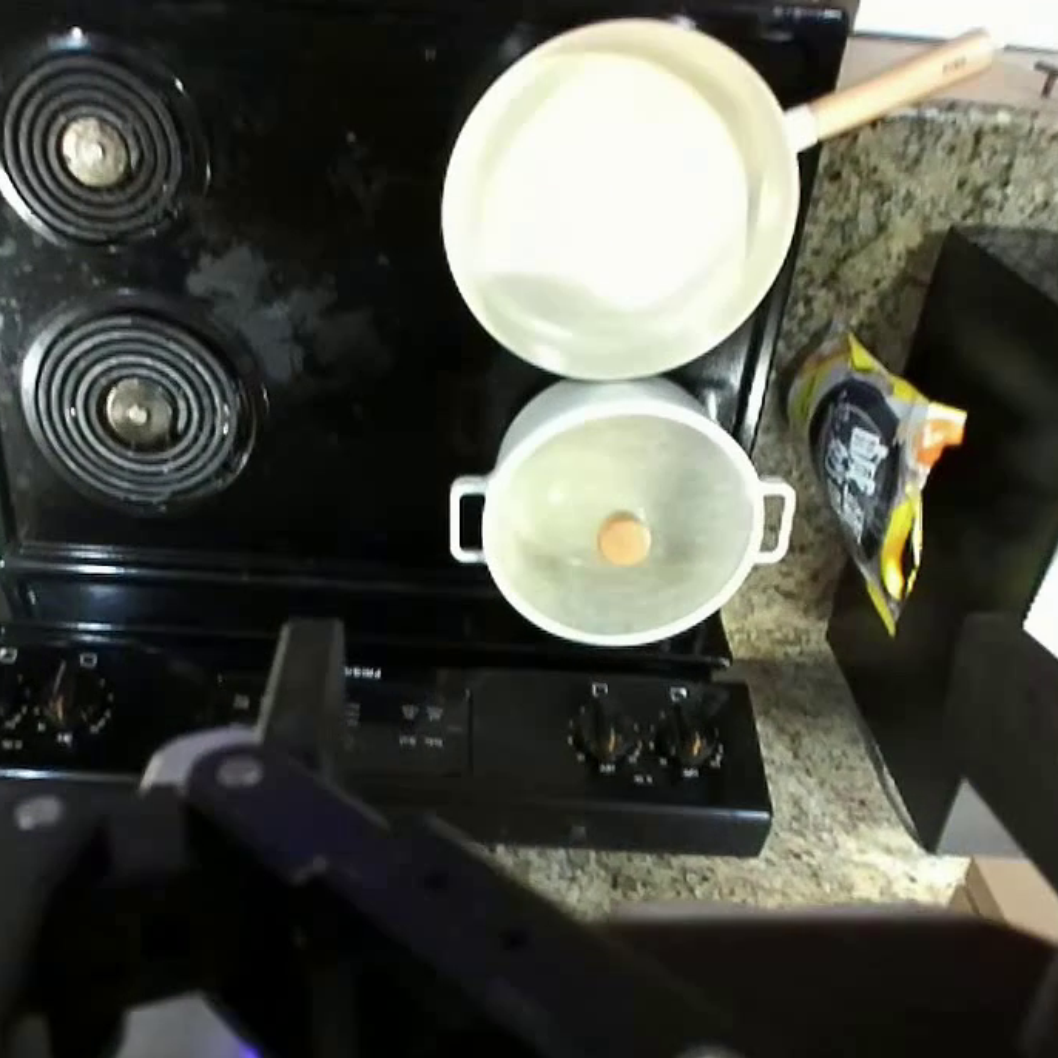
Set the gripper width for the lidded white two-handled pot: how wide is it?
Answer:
roughly 24.1 cm
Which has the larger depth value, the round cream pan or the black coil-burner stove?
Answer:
the black coil-burner stove
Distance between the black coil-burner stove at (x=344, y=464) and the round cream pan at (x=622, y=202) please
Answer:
roughly 36.1 cm
